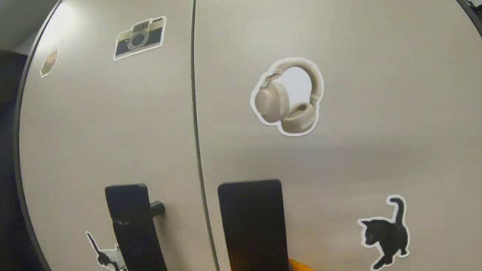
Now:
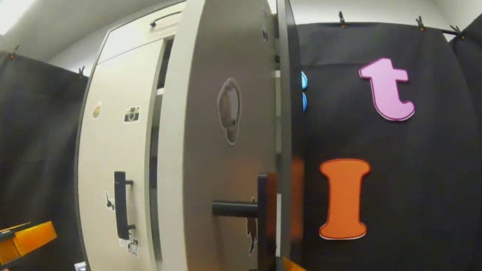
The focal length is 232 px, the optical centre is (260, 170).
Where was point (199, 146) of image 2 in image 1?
moved
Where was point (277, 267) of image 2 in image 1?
on the gripper
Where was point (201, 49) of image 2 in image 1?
moved
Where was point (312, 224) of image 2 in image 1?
hidden
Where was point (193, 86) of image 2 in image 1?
moved
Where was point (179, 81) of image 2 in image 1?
moved
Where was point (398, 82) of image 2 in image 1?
hidden
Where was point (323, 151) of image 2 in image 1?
hidden
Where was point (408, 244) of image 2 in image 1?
hidden
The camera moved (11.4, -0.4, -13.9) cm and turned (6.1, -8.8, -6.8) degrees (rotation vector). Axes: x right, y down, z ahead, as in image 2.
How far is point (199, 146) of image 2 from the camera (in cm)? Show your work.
Match in image 1: it moved, so can't triangulate
Depth by eye ≈ 12.2 cm
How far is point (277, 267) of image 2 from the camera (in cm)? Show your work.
Match in image 1: it moves with the camera, so can't triangulate
Depth by eye ≈ 12.5 cm
